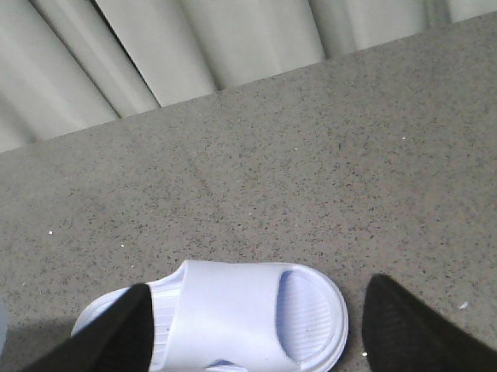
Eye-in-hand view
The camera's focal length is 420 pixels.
Looking down the gripper's axis, the fingertips are behind the slipper seen at (249, 326) by 15 centimetres.
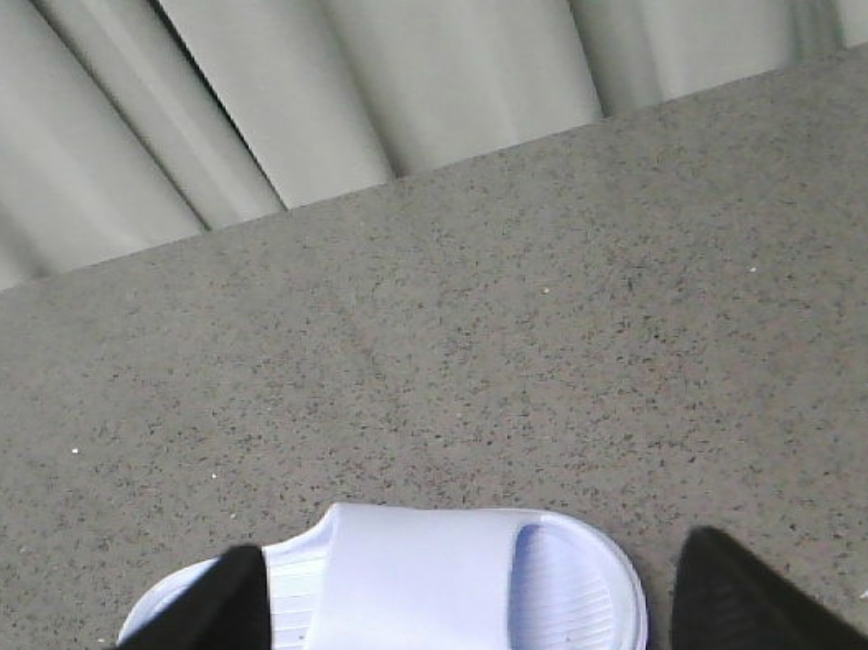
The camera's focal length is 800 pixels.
Looking down the gripper's axis, the fingertips are behind the slipper seen at (437, 631) by 15 centimetres.
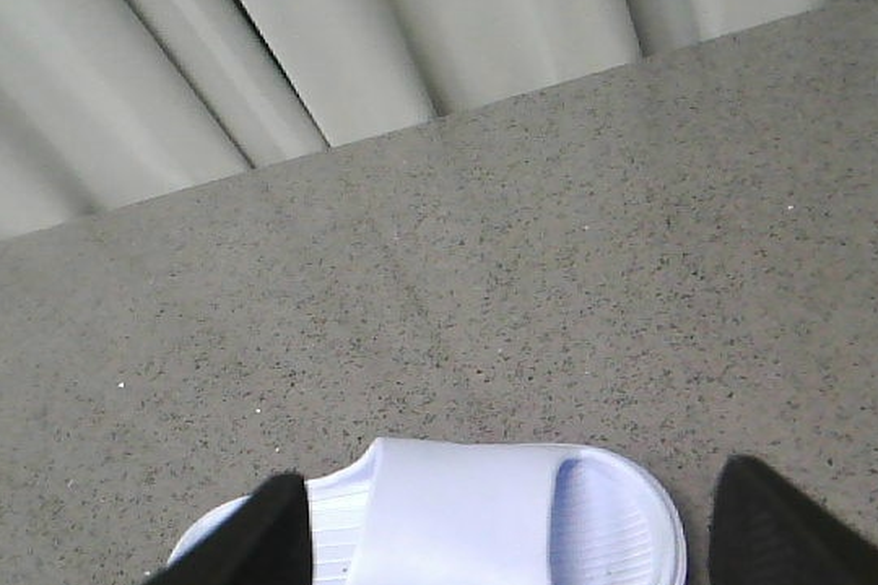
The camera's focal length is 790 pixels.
Looking down the gripper's axis, the fingertips are behind the slipper seen at (480, 566) by 15 centimetres.
